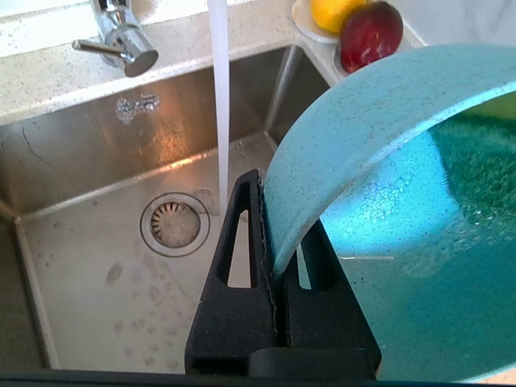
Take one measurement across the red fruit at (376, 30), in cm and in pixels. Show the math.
Physical size: about 8.6 cm
Edges: (340, 46), (402, 19)
Size in the image = sqrt((402 - 340)^2 + (46 - 19)^2) = 68 px
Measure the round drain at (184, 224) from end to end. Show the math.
Physical size: about 11.6 cm
Edges: (140, 224), (209, 224)
Size in the image = 209 - 140 = 69 px
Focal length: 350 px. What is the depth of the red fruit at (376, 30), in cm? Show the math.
Distance = focal length * physical size / size in the image = 350 * 8.6 / 68 = 44.3 cm
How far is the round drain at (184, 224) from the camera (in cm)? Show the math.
Distance = focal length * physical size / size in the image = 350 * 11.6 / 69 = 58.8 cm
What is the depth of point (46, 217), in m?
0.568
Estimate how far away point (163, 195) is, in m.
0.611
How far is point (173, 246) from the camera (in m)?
0.572
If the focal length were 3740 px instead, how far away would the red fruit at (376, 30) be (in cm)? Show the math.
Distance = focal length * physical size / size in the image = 3740 * 8.6 / 68 = 473.0 cm
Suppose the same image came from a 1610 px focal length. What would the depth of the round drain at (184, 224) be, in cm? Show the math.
Distance = focal length * physical size / size in the image = 1610 * 11.6 / 69 = 270.7 cm
